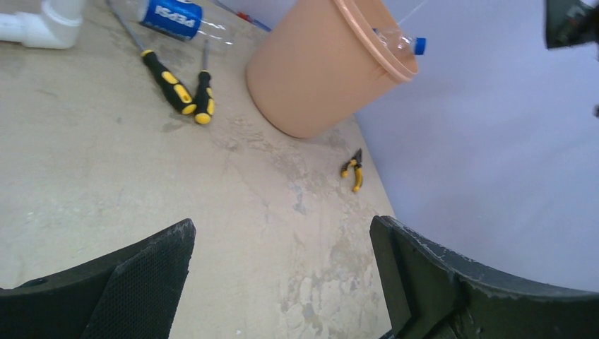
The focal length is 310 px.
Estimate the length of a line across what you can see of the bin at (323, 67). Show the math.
Real size ≈ 32.2 cm
Edge pixels: (253, 100), (392, 17)
Apparent size = √((392 - 253)² + (100 - 17)²) = 162 px
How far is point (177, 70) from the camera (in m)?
0.47
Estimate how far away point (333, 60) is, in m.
0.46
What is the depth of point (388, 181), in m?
0.86
